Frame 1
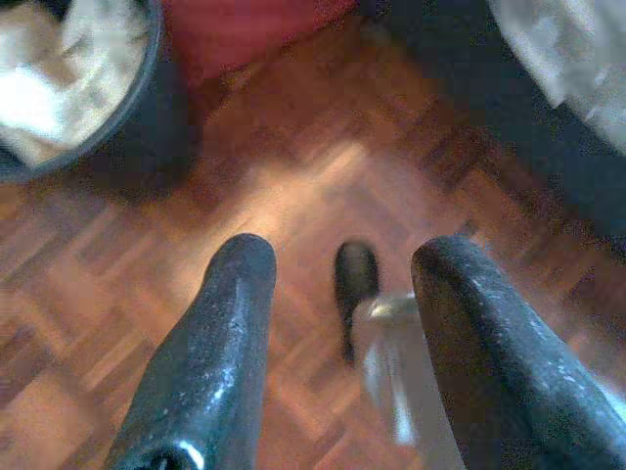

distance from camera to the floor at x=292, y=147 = 65.9 centimetres.
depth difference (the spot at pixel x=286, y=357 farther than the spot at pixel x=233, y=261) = 53.9 centimetres.
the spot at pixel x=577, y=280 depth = 63.9 centimetres.
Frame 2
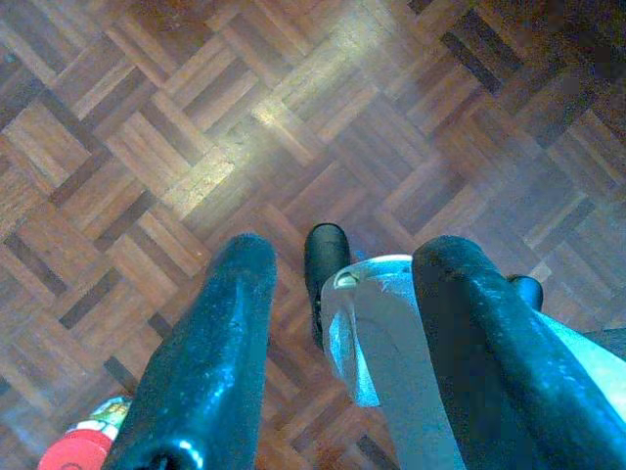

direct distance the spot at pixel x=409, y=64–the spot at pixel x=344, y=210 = 26.1 centimetres.
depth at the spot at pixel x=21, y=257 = 64.0 centimetres.
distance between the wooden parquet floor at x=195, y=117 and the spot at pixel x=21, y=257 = 36.6 centimetres.
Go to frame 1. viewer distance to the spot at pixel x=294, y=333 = 62.7 centimetres.
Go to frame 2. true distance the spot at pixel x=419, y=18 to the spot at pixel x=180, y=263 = 56.1 centimetres.
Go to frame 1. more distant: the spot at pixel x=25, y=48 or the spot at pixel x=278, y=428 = The spot at pixel x=278, y=428.
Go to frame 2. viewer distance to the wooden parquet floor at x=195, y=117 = 63.7 centimetres.
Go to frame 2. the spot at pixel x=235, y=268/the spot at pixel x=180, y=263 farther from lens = The spot at pixel x=180, y=263.
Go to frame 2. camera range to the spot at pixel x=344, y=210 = 64.2 centimetres.
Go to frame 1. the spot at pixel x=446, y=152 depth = 66.2 centimetres.
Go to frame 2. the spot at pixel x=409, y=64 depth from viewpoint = 64.1 centimetres.
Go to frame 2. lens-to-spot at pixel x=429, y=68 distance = 64.1 centimetres.
